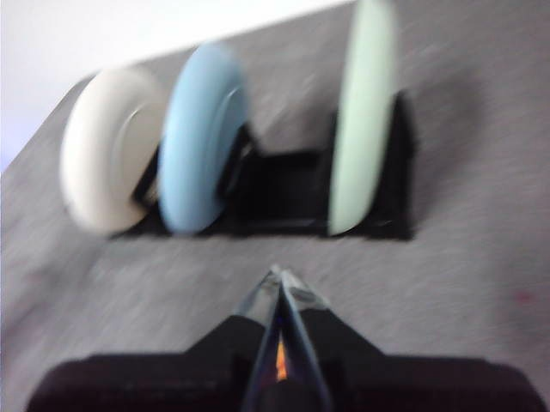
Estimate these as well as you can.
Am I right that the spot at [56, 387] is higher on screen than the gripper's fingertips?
no
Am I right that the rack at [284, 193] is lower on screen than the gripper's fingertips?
no
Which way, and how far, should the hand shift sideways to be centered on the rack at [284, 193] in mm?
3 mm right
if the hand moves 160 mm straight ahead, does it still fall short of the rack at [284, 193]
yes
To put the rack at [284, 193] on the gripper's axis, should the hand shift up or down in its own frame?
down
